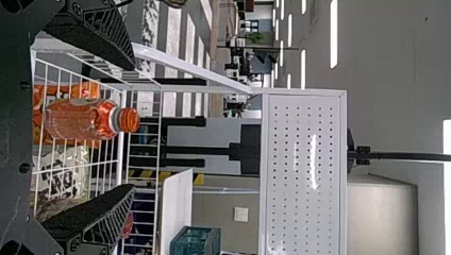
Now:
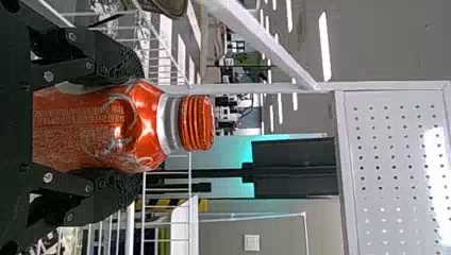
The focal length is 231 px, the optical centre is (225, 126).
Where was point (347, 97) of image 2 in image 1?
[271, 99]
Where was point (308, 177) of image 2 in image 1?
hidden
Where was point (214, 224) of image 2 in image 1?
[207, 196]
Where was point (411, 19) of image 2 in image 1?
[414, 10]
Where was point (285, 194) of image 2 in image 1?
hidden
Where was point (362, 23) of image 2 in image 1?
[370, 11]
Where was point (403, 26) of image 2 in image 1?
[407, 16]
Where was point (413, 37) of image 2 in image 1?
[414, 29]
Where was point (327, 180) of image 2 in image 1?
hidden
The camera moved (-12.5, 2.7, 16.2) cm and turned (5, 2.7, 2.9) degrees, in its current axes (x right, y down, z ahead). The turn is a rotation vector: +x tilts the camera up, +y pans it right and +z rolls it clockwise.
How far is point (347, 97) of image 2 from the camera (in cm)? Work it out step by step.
In image 1: (271, 99)
Lens distortion: small
Corrected for the turn = (271, 99) rotated by (-5, -2.7, -2.9) degrees = (259, 117)
Parallax in x = 259 - 347 = -88 px
Pixels from centre = 259 - 225 = 34 px
Depth = (focal length × move right - pixels from centre × move ahead) / parallax = (231 × (-12.5) - 34 × 16.2) / (-88) = (-2887.5 - 550.8) / (-88) = -3438.3 / (-88) = 39.1 cm
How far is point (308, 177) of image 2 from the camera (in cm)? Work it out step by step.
In image 1: hidden, so can't triangulate
Estimated depth ≈ 124.6 cm
